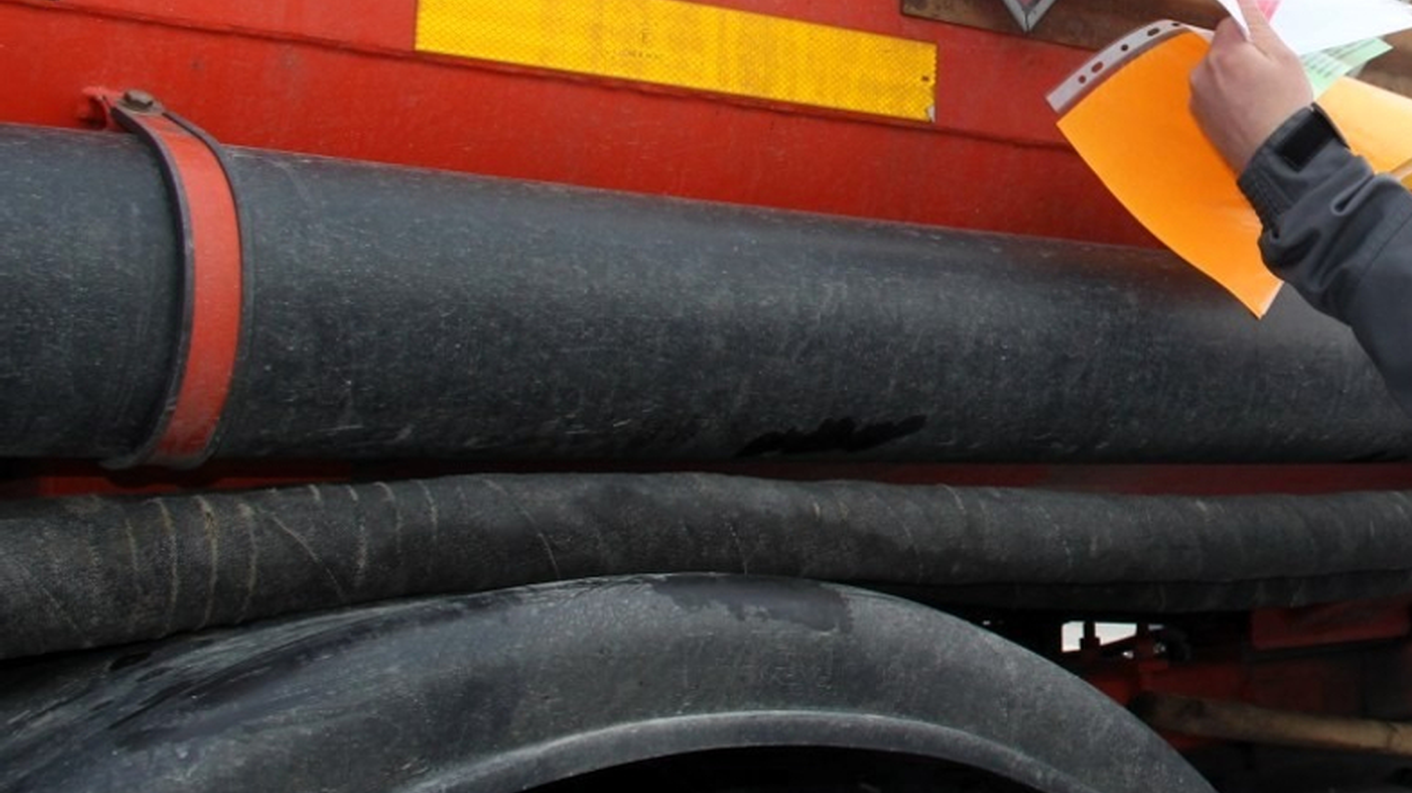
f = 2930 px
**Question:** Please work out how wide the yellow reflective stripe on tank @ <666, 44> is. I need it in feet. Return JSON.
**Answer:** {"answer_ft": 0.2}

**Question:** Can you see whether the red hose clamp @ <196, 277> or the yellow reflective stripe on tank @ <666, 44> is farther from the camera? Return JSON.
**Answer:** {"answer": "yellow reflective stripe on tank"}

